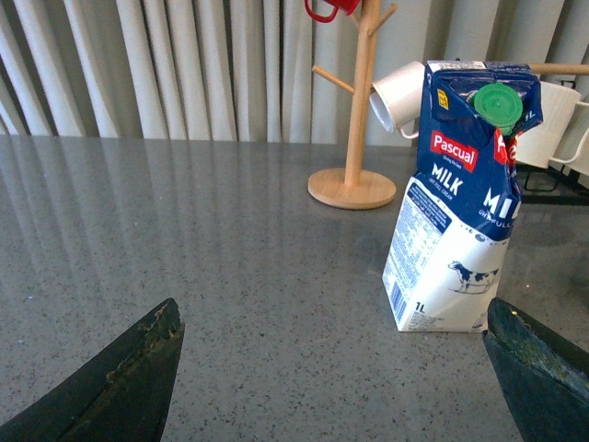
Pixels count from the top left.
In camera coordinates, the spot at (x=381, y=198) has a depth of 49.9 cm.
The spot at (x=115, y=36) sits 66.7 cm from the camera.
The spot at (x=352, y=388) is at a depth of 25.0 cm.
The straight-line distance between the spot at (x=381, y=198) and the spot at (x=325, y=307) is 22.7 cm.
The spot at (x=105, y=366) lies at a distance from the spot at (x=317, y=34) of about 67.6 cm.
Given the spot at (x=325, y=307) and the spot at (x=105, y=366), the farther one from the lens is the spot at (x=325, y=307).
